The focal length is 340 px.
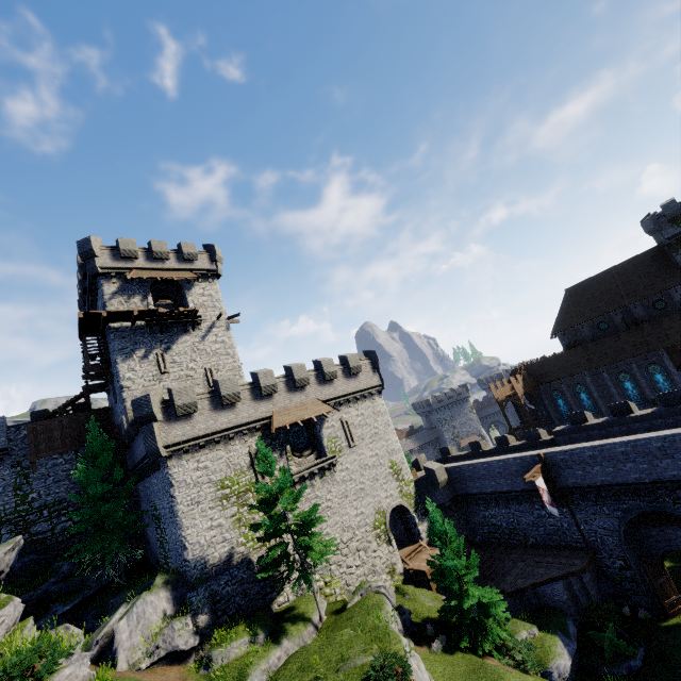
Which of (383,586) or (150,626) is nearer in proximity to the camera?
(150,626)

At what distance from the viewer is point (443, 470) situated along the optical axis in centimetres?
3144

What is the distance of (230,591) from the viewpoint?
19.7 meters

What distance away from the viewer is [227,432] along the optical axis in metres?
23.4

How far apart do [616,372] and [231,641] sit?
48060 mm

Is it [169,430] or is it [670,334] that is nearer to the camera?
[169,430]

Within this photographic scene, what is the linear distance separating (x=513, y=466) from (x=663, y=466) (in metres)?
9.25

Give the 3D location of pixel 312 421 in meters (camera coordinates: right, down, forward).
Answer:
(-2.30, 6.63, 27.75)

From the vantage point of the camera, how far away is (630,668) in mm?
18312

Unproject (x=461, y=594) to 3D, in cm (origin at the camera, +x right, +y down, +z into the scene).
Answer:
(702, 1475, 1980)

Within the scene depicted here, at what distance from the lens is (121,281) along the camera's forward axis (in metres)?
29.0

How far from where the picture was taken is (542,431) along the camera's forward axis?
30062mm

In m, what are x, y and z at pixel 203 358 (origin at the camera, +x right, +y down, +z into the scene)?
(-12.18, 1.56, 30.34)

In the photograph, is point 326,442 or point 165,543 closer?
point 165,543

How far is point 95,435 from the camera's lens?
85.5ft

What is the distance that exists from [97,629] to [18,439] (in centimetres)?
1689

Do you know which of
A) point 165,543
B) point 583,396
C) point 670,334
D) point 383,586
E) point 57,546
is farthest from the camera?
point 583,396

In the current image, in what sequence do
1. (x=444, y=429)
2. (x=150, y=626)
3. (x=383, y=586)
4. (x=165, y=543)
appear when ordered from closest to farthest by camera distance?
(x=150, y=626) < (x=383, y=586) < (x=165, y=543) < (x=444, y=429)

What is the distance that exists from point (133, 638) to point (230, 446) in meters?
10.3

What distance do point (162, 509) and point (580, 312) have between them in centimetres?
5333

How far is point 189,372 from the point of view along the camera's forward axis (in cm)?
2917

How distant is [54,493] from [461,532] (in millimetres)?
33611

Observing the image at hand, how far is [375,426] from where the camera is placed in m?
31.3
